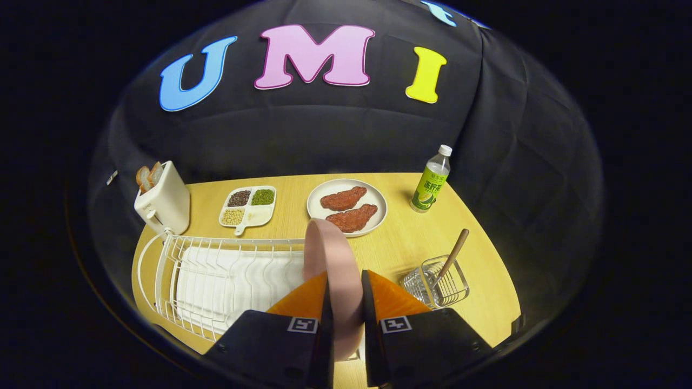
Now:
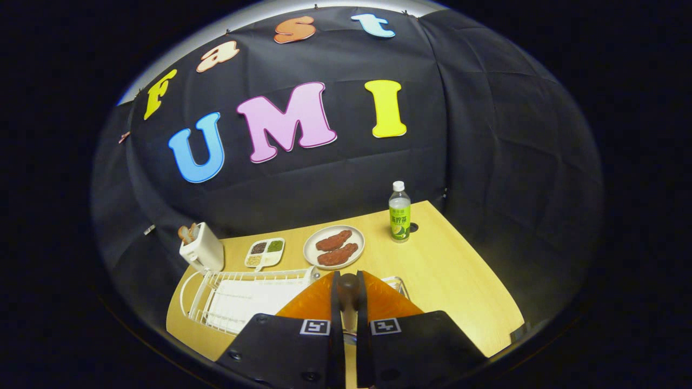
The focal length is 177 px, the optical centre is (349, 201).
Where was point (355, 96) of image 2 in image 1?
[400, 53]
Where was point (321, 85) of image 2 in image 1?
[371, 32]
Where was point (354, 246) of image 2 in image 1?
[374, 209]
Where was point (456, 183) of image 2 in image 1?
[460, 165]
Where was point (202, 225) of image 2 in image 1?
[167, 164]
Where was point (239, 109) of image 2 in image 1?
[264, 33]
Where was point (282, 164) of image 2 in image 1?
[292, 96]
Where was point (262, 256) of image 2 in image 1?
[244, 210]
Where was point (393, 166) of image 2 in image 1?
[413, 130]
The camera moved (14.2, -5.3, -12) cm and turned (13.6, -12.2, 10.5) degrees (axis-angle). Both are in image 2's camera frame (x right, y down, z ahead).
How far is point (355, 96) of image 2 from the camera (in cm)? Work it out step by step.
In image 1: (400, 53)
Lens distortion: too large to triangulate
Estimated depth ≈ 57.7 cm
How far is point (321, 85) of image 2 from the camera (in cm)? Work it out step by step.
In image 1: (371, 32)
Lens distortion: too large to triangulate
Estimated depth ≈ 52.7 cm
